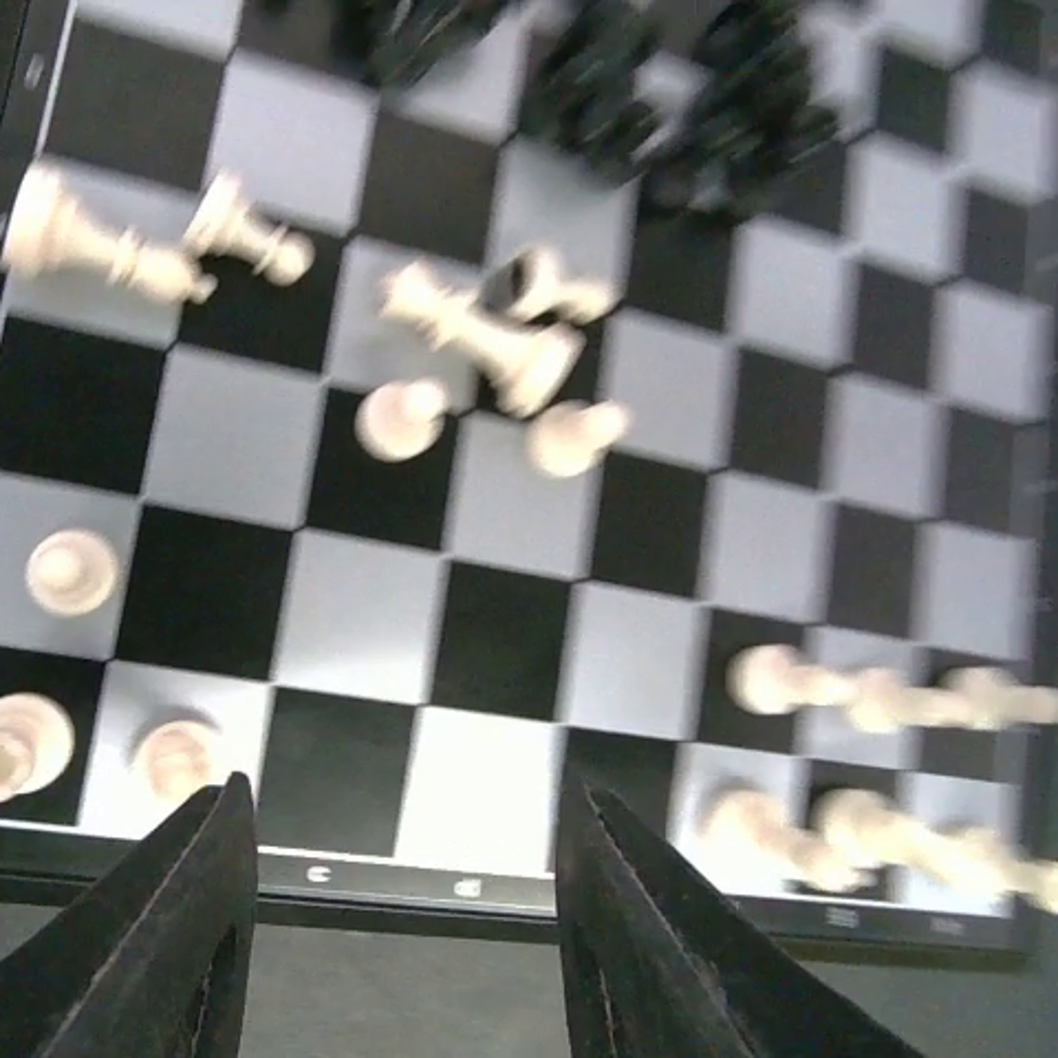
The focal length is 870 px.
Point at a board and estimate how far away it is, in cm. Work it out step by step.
Position in the image: (452, 627)
Edges: (415, 930), (459, 58)
Apparent span = sqrt((459 - 415)^2 + (930 - 58)^2) = 873 px
Real span: about 19.0 cm
Distance = focal length * real span / apparent span = 870 * 19.0 / 873 = 18.9 cm
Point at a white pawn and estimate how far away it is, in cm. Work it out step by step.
Position in the image: (404, 413)
Edges: (401, 382), (401, 459)
Apparent span = 459 - 382 = 77 px
Real span: about 1.6 cm
Distance = focal length * real span / apparent span = 870 * 1.6 / 77 = 18.1 cm
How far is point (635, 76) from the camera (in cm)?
20.0
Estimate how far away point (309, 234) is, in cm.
18.1
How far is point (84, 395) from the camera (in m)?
0.168
